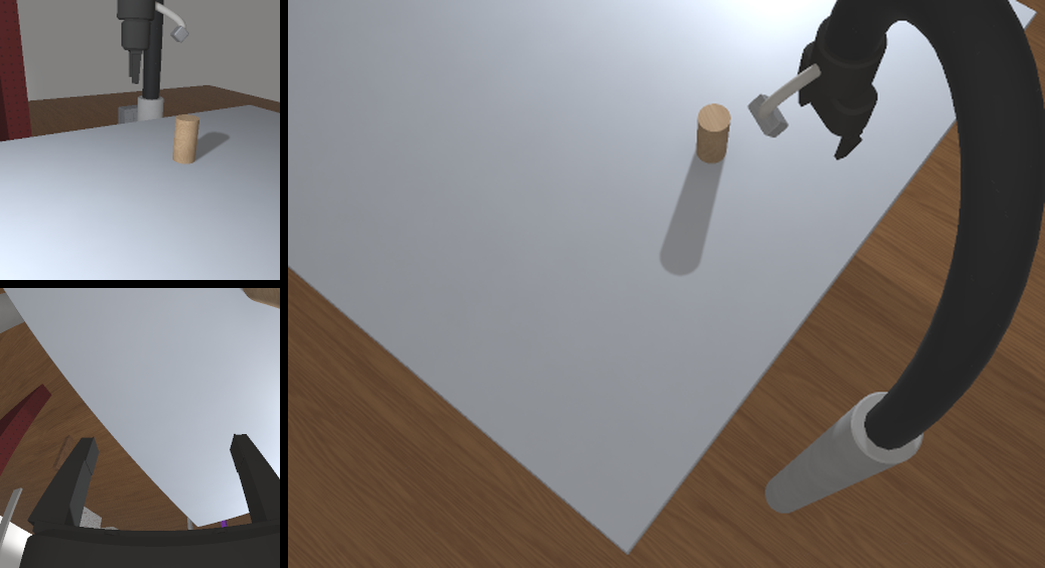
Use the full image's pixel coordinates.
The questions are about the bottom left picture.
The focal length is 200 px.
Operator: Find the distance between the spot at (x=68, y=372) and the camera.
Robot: The camera is 0.239 meters from the spot at (x=68, y=372).
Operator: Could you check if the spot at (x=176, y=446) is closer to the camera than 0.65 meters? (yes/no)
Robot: yes
